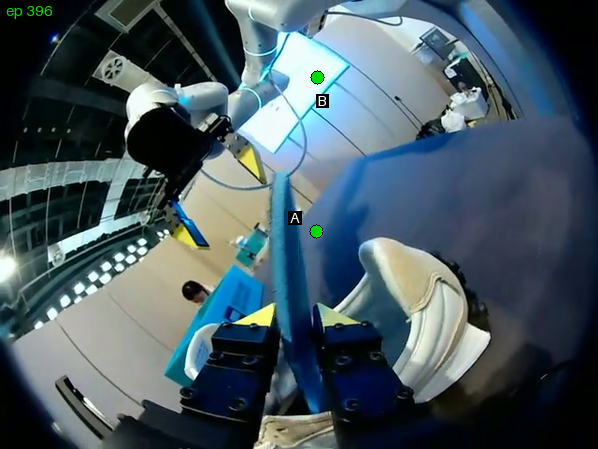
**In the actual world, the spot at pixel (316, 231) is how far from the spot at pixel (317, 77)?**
1.35 m

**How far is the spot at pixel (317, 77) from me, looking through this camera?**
1.22 m

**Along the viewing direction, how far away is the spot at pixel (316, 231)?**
0.63 m

